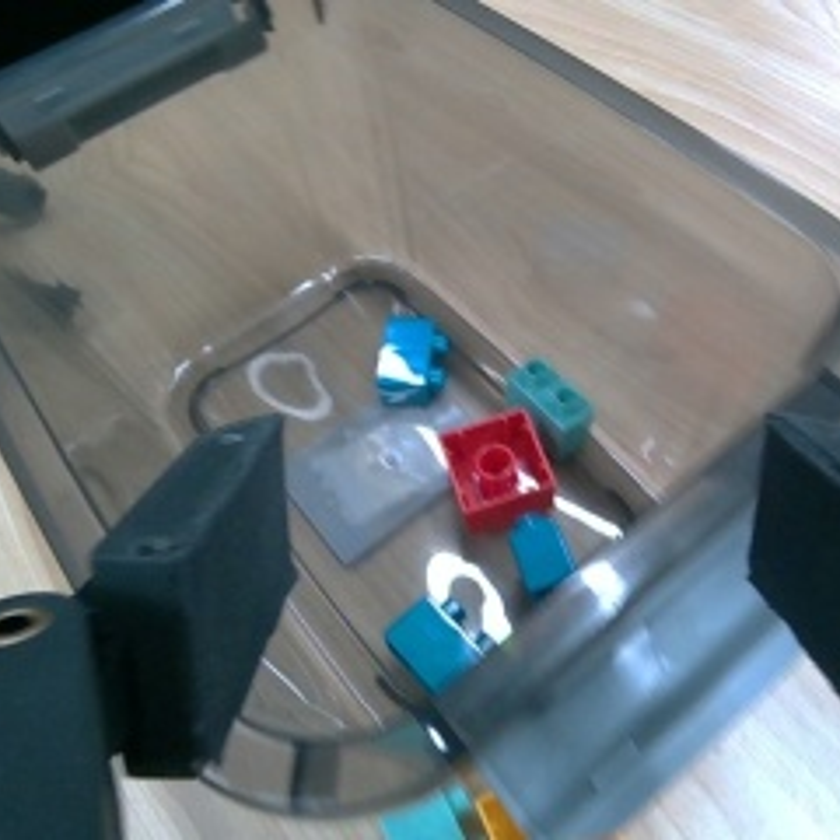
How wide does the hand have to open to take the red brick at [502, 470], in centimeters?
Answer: 3.4
